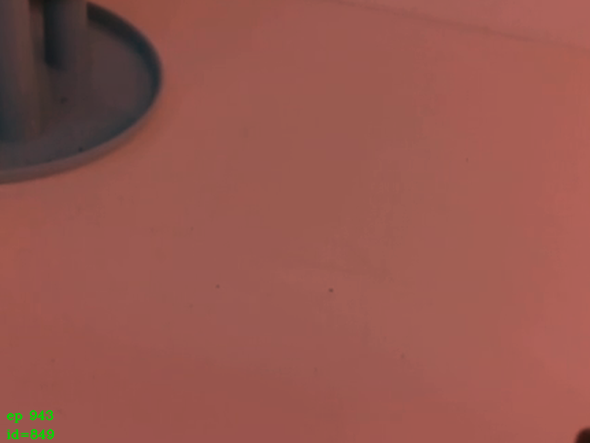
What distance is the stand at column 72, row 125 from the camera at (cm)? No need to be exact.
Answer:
41
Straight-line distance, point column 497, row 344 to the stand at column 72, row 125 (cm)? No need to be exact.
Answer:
23
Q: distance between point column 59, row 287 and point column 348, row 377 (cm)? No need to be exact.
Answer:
12
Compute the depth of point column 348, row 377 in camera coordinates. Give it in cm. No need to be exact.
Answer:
31
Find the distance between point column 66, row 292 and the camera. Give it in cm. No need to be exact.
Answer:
33
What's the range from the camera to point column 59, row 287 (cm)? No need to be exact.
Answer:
33
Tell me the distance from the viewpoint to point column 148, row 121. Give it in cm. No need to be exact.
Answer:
43
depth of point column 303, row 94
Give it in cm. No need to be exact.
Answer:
48
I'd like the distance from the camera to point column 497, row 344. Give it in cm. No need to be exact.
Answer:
34
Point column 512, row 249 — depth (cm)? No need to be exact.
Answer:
39
